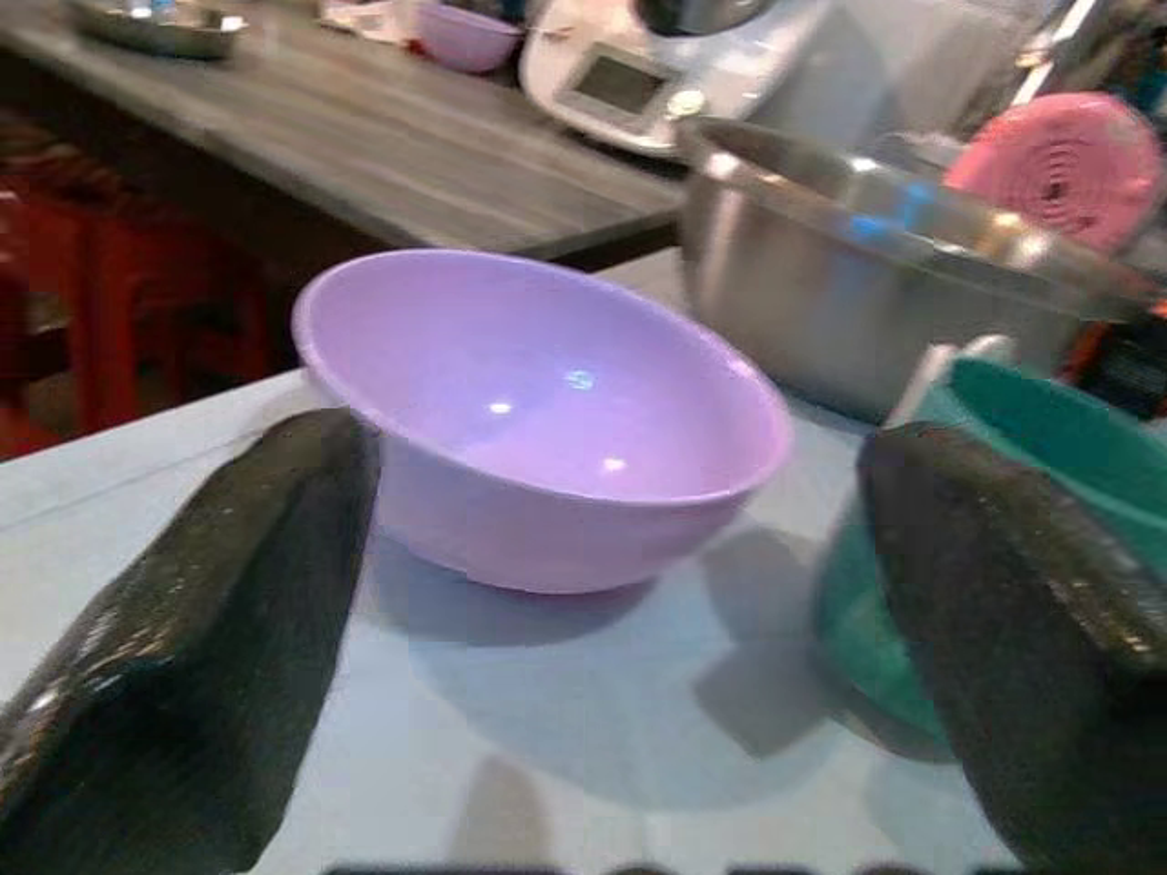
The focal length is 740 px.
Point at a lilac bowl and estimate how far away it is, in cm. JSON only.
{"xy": [573, 432], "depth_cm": 27.2}
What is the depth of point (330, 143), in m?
0.561
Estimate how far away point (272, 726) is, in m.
0.068
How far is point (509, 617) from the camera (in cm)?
21.2
